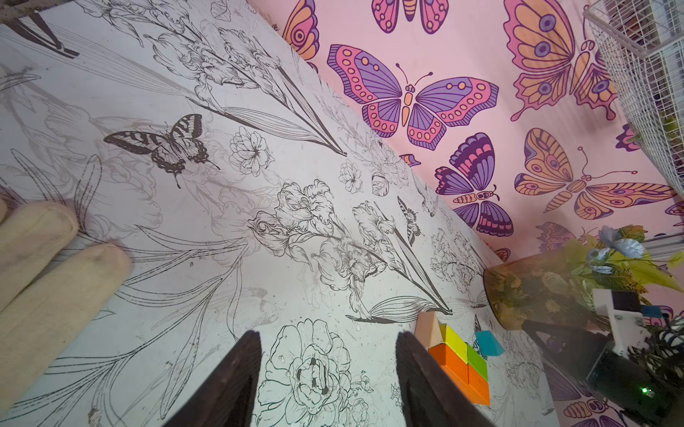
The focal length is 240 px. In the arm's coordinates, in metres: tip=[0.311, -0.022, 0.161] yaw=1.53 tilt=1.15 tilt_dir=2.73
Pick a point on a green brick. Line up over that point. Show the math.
Green brick: at (476, 360)
Spot straight below the gripper: (213, 356)
Error right in the image ≈ 0.395 m
Error up in the image ≈ 0.001 m
Image right, in the arm's axes = (cos(yaw), sin(yaw)) = (cos(1.53), sin(1.53)) = (0.041, 0.999)
Image up, in the arm's axes = (-sin(yaw), cos(yaw)) = (-0.999, 0.041)
Move = error right · image right + error up · image up = 0.395 · (0.041, 0.999) + 0.001 · (-0.999, 0.041) = (0.015, 0.395) m
Goal = tip + move = (0.311, -0.022) + (0.015, 0.395) = (0.326, 0.373) m
Length of the move = √(0.015² + 0.395²) = 0.395 m
Already lined up (within 0.02 m)? 0.395 ≥ 0.02, so no
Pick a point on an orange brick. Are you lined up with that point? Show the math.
Orange brick: at (478, 384)
Spot straight below the gripper: (213, 356)
Error right in the image ≈ 0.383 m
Error up in the image ≈ -0.028 m
Image right, in the arm's axes = (cos(yaw), sin(yaw)) = (cos(1.53), sin(1.53)) = (0.041, 0.999)
Image up, in the arm's axes = (-sin(yaw), cos(yaw)) = (-0.999, 0.041)
Move = error right · image right + error up · image up = 0.383 · (0.041, 0.999) + (-0.028) · (-0.999, 0.041) = (0.044, 0.381) m
Goal = tip + move = (0.311, -0.022) + (0.044, 0.381) = (0.355, 0.359) m
Length of the move = √(0.044² + 0.381²) = 0.384 m
Lined up (within 0.02 m)? 0.384 ≥ 0.02, so no
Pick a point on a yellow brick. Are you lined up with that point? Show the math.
Yellow brick: at (452, 340)
Spot straight below the gripper: (213, 356)
Error right in the image ≈ 0.334 m
Error up in the image ≈ 0.026 m
Image right, in the arm's axes = (cos(yaw), sin(yaw)) = (cos(1.53), sin(1.53)) = (0.041, 0.999)
Image up, in the arm's axes = (-sin(yaw), cos(yaw)) = (-0.999, 0.041)
Move = error right · image right + error up · image up = 0.334 · (0.041, 0.999) + 0.026 · (-0.999, 0.041) = (-0.012, 0.335) m
Goal = tip + move = (0.311, -0.022) + (-0.012, 0.335) = (0.299, 0.313) m
Length of the move = √((-0.012)² + 0.335²) = 0.335 m
Lined up (within 0.02 m)? 0.335 ≥ 0.02, so no
